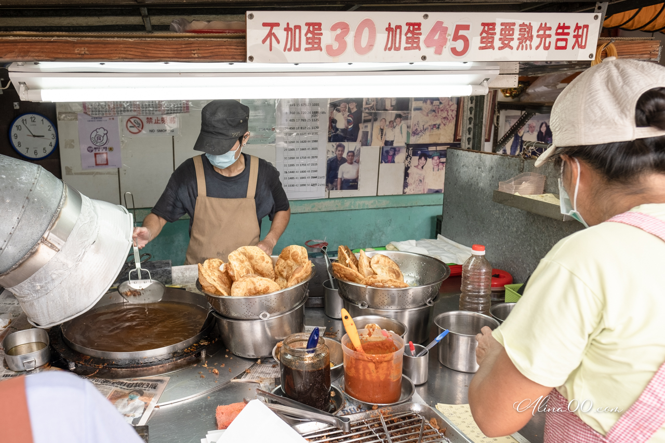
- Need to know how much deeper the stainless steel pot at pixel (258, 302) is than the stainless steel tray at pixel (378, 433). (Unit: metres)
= 0.24
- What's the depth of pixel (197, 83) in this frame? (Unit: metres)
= 1.60
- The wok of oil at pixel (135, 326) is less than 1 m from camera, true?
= Nope
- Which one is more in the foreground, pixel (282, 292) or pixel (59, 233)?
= pixel (59, 233)
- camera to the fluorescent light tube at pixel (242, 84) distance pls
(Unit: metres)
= 1.63
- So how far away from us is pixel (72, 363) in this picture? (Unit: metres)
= 1.68
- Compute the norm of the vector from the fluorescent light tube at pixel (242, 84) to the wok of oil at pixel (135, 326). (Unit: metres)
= 0.77
